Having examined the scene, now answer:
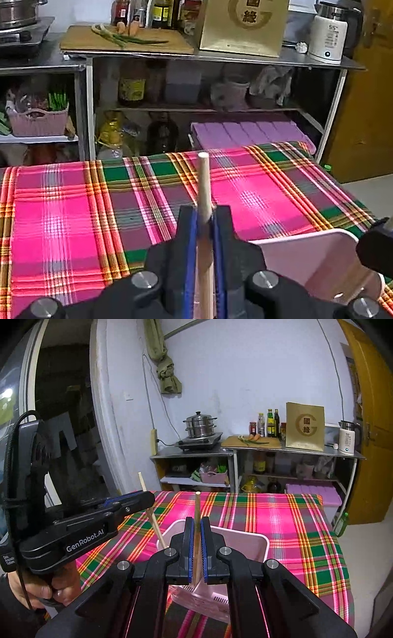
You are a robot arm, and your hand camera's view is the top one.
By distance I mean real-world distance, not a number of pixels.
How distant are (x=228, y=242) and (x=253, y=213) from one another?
14.10 inches

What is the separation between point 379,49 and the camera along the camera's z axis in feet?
4.21

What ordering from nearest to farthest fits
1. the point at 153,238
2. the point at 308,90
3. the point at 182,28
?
the point at 153,238 < the point at 182,28 < the point at 308,90

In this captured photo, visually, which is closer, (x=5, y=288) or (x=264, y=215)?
(x=5, y=288)

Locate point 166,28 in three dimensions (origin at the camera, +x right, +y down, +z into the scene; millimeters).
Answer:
(-134, -567, 1324)

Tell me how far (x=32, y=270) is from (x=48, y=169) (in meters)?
0.19

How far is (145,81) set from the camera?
1365 millimetres

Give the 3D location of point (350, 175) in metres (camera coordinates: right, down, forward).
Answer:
(0.858, 0.102, 1.690)

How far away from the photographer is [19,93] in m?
0.99

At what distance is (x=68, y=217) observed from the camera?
0.39 m

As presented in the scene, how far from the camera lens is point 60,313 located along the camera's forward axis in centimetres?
6.8

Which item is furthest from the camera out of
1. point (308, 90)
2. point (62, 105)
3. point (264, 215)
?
point (308, 90)

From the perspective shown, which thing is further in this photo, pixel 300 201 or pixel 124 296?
pixel 300 201

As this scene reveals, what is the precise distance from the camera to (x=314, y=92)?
1.50m

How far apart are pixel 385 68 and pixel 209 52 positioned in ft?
3.08

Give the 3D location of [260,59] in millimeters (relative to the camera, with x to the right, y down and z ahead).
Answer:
(224, -346, 1083)

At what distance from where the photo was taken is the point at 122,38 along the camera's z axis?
99.9 centimetres

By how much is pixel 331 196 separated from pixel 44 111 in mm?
902

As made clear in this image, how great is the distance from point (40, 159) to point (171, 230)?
3.493ft

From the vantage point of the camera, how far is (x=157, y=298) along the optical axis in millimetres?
80

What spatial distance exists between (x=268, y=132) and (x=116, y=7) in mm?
884

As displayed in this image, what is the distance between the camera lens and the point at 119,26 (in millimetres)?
1111
